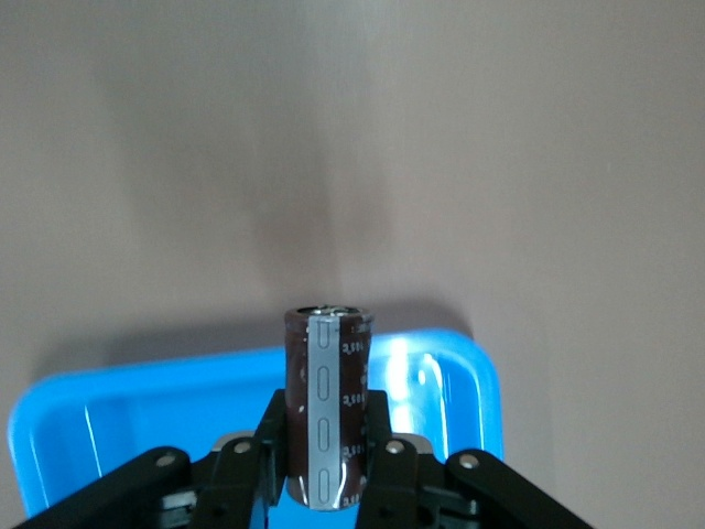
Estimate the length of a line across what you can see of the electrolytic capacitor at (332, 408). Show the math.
Physical size ≈ 2.5 cm
Opposite edges: (286, 408), (366, 408)
Size in pixels = 366 − 286 = 80 px
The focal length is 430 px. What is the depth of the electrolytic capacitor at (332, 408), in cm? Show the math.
Depth = focal length × physical size / size in pixels = 430 × 2.5 / 80 = 13.4 cm
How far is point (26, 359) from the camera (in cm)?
24.7
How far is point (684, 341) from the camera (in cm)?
26.3
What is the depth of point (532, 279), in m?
0.253
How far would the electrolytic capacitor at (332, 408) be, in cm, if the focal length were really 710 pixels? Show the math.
Depth = focal length × physical size / size in pixels = 710 × 2.5 / 80 = 22.2 cm
